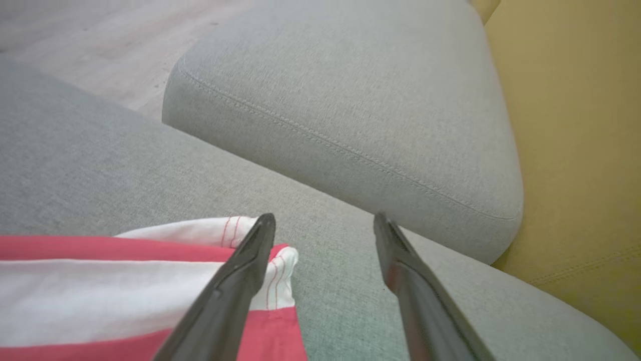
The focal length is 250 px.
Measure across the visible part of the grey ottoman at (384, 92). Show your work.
Actual size ≈ 50.5 cm
Endpoints: (226, 23), (516, 150)
Size in the image = √((516 − 226)² + (150 − 23)²) = 317 px
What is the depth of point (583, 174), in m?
0.324
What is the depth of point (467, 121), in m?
0.377
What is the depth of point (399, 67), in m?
0.394
